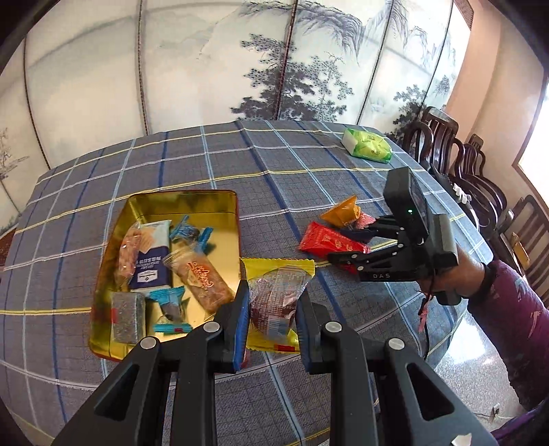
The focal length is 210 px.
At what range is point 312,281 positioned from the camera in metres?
0.281

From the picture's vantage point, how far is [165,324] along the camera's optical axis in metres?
0.200

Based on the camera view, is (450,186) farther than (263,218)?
Yes

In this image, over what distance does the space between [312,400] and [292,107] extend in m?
0.895

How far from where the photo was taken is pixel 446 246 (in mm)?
174

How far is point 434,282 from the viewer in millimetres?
193

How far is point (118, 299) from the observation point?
0.183 metres

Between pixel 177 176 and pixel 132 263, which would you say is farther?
pixel 177 176

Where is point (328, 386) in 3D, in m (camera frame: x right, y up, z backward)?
(0.065, -0.177, -0.192)

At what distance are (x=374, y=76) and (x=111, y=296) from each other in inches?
47.73

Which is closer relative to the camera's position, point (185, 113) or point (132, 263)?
point (132, 263)

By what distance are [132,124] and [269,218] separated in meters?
0.648

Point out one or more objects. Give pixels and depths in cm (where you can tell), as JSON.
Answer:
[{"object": "green tissue pack", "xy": [367, 147], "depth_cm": 50.9}, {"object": "open gold-lined toffee tin", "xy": [182, 194], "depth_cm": 29.1}, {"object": "yellow-edged clear snack packet", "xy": [278, 265]}]

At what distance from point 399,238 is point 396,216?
6.4cm

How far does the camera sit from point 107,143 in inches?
21.75

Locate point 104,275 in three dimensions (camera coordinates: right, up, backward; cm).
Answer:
(-20.7, -5.2, -19.5)

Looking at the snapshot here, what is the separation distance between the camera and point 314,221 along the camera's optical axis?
35.4 cm

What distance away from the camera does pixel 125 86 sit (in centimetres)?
43.7
